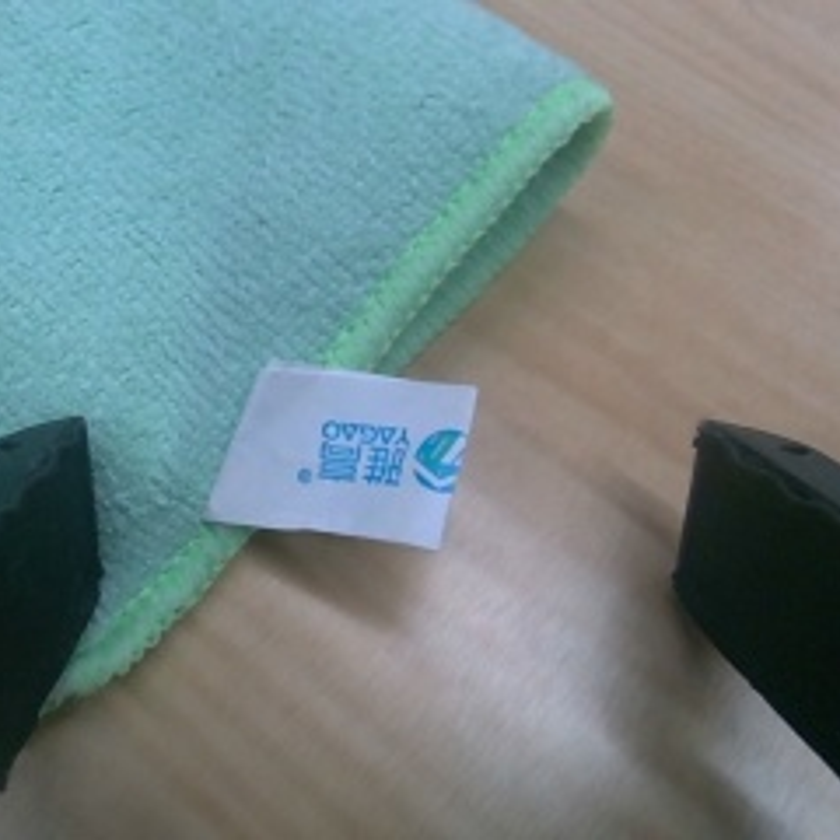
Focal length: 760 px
- Keeping the towel at column 54, row 204 where it is, which way must the white tag be moved to reach it, right or left?
- left
- Does the white tag have a width below 4cm? True or false?
- true
- If the white tag were slid to the towel at column 54, row 204, which way would it move in the image, down or up?
- up
